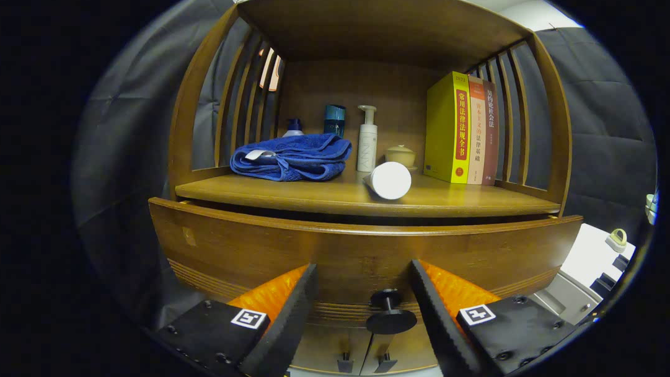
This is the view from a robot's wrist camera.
Q: Distance of the spot at pixel [489, 130] from the lens (centimeters)? Format: JSON
A: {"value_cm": 34.0}
Q: Give me the range from the camera to the spot at pixel [413, 146]. Measure in centimeters. Format: JSON
A: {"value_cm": 56.3}
Q: The spot at pixel [382, 113]: how much farther than the spot at pixel [343, 298] (centimeters)? Format: JSON
A: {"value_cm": 38.3}
Q: what's the real distance the spot at pixel [489, 130] to the spot at pixel [525, 106]
Measure in centimeters. Format: JSON
A: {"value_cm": 12.1}
Q: What distance separates the spot at pixel [473, 131] from the spot at pixel [413, 146] (centimeters)? Format: JSON
A: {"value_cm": 22.2}
Q: Distance of the spot at pixel [305, 100] from the lens (centimeters)? Format: JSON
A: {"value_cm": 55.0}
Q: Along the viewing direction, how far away is the spot at pixel [473, 131] (centimeters)? Format: JSON
A: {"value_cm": 35.0}
Q: How far back from the lens is the spot at pixel [525, 106] (centimeters)? Format: JSON
A: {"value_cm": 24.9}
